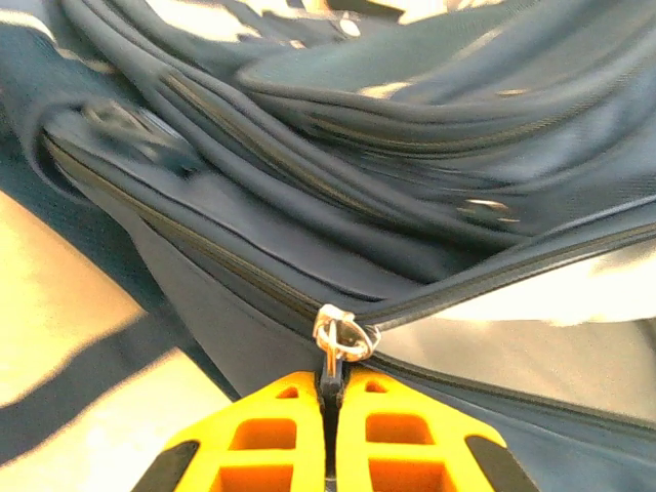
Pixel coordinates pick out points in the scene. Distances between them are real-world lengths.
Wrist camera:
The Euclidean distance from the spot at pixel (170, 418) to the spot at pixel (58, 330) measures 8.0 centimeters.
The depth of the spot at pixel (18, 392) is 20.2 centimeters.
The spot at pixel (96, 371) and the spot at pixel (18, 392) sit about 3.5 centimeters from each other.
